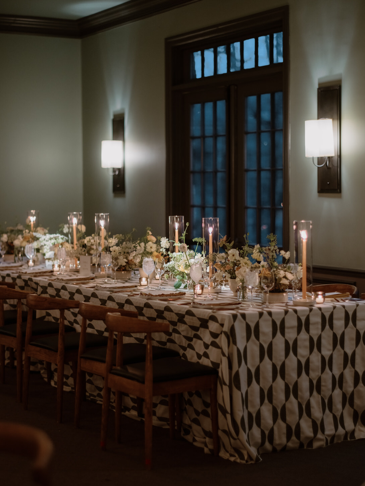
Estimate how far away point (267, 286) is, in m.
3.65
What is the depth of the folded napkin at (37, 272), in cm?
533.6
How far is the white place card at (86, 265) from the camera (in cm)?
508.6
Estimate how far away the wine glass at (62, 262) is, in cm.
516.8
